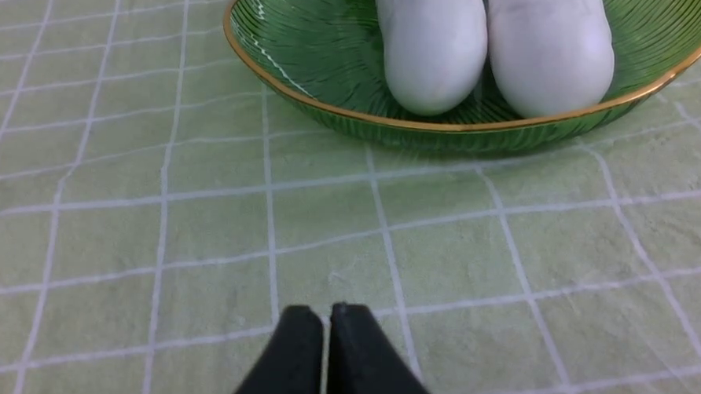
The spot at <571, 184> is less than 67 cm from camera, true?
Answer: yes
